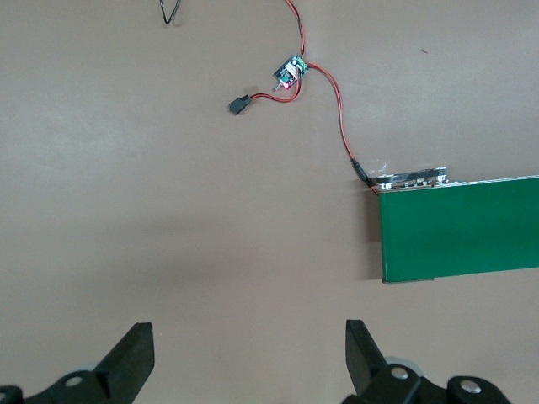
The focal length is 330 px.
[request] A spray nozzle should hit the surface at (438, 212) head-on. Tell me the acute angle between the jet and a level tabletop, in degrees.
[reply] 88
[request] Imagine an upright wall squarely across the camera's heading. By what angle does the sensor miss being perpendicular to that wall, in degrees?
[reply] 9
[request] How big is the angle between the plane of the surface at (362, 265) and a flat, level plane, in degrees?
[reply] 0
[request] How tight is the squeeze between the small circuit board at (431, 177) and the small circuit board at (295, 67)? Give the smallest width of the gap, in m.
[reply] 0.202
